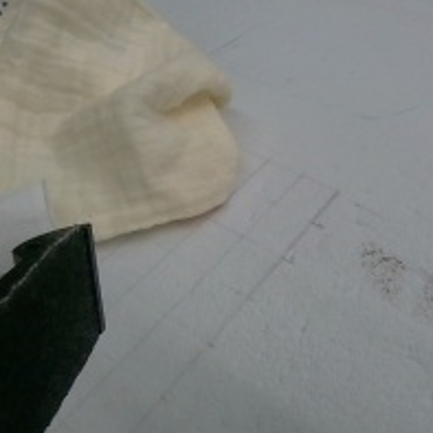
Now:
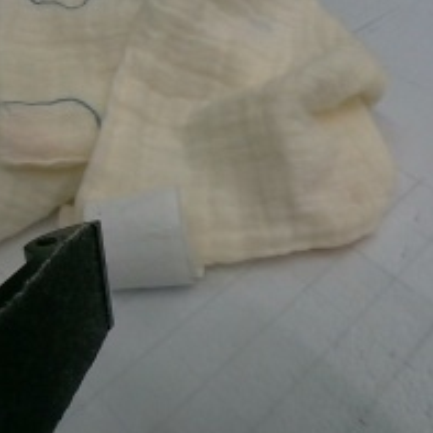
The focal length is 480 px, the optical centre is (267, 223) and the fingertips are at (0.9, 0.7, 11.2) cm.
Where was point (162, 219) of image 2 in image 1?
[31, 207]
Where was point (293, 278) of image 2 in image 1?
[157, 246]
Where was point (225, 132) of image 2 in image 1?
[85, 135]
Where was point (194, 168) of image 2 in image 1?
[65, 168]
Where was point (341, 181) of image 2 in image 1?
[191, 164]
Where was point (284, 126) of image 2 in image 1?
[130, 122]
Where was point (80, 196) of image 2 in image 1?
out of view
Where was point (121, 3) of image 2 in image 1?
out of view
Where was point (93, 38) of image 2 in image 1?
out of view
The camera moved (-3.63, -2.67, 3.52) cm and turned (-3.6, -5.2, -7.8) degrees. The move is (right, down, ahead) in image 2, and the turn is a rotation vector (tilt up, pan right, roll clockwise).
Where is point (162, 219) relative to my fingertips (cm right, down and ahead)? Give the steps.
Match in image 1: (31, 207)
Lens distortion: small
With the camera's turn undone = (31, 207) rotated by (3.6, 5.2, 7.8) degrees = (88, 150)
Disparity in x = 88 - 162 = -74 px
Pixels from centre = 88 - 267 = -179 px
Depth = (focal length × move right - pixels from centre × move ahead) / disparity = (480 × (-3.63) - (-179) × 3.52) / (-74) = (-1742.4 - (-630.08)) / (-74) = -1112.32 / (-74) = 15.0 cm
Right of the camera = (x - centre x) × depth / focal length = (162 - 267) × 15.0 / 480 = -3.3 cm
Down from the camera = (y - centre y) × depth / focal length = (219 - 223) × 15.0 / 480 = -0.1 cm
From the fingertips = (right, down, depth) - fingertips = (-3.3, -0.1, 15.0) - (0.9, 0.7, 11.2) = (-4.2, -0.8, 3.8) cm
Would closing now pinch that exact spot? no
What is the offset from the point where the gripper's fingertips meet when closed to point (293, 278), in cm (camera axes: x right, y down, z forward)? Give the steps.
Match in image 1: (157, 246)
Lens distortion: small
With the camera's turn undone = (157, 246) rotated by (3.6, 5.2, 7.8) degrees = (202, 204)
Disparity in x = 202 - 293 = -91 px
Pixels from centre = 202 - 267 = -65 px
Depth = (focal length × move right - pixels from centre × move ahead) / disparity = (480 × (-3.63) - (-65) × 3.52) / (-91) = (-1742.4 - (-228.8)) / (-91) = -1513.6 / (-91) = 16.6 cm
Right of the camera = (x - centre x) × depth / focal length = (293 - 267) × 16.6 / 480 = 0.9 cm
Down from the camera = (y - centre y) × depth / focal length = (278 - 223) × 16.6 / 480 = 1.9 cm
From the fingertips = (right, down, depth) - fingertips = (0.9, 1.9, 16.6) - (0.9, 0.7, 11.2) = (0.0, 1.2, 5.4) cm
Would closing now pinch that exact spot? no
